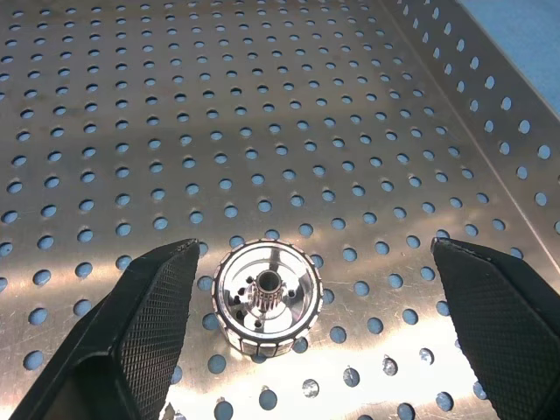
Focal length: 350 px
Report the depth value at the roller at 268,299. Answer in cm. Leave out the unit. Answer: 14.8
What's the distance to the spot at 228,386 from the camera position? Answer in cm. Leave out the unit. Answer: 16.4
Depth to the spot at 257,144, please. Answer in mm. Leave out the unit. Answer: 233
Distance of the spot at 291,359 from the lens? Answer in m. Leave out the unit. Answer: 0.173
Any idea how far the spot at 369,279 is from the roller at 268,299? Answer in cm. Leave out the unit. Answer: 7.3
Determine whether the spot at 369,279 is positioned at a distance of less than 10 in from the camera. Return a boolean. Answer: True
